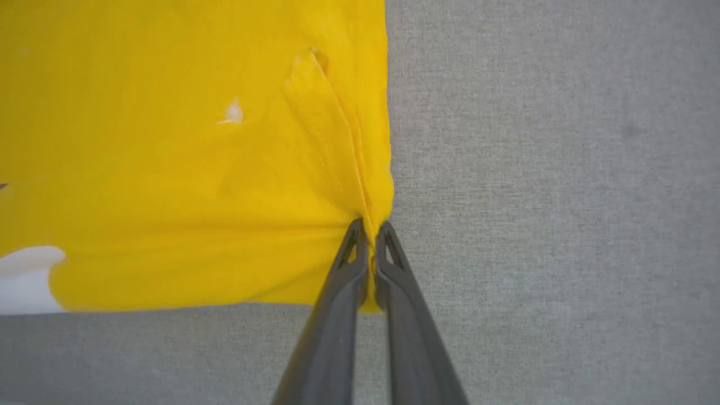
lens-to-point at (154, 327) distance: 14.9 centimetres
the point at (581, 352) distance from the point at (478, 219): 7.8 centimetres
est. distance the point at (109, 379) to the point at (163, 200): 10.8 centimetres
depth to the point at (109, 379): 14.7 centimetres
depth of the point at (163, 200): 13.9 centimetres
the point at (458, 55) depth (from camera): 15.4 centimetres
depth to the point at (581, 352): 12.8 centimetres
